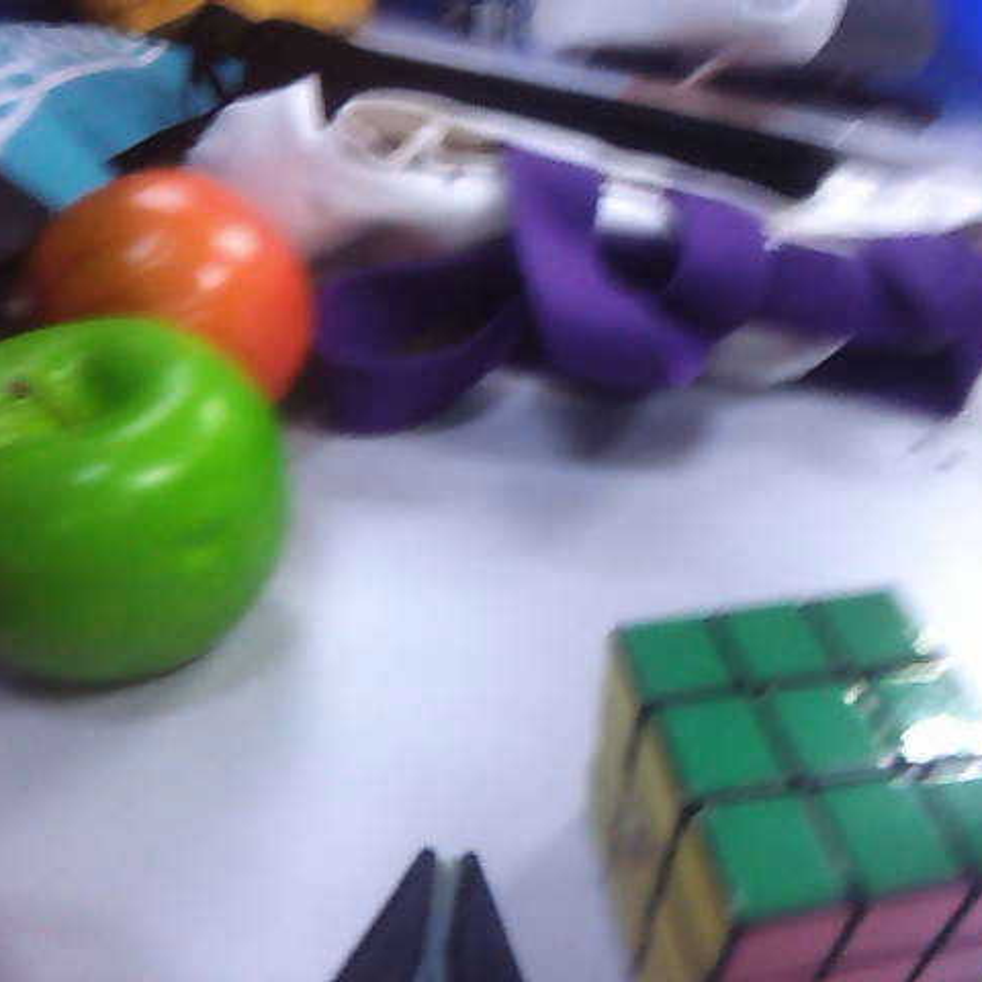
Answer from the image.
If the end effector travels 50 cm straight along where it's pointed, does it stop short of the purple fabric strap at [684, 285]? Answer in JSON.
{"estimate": false}

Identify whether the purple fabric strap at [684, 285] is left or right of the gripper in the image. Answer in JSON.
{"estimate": "right"}

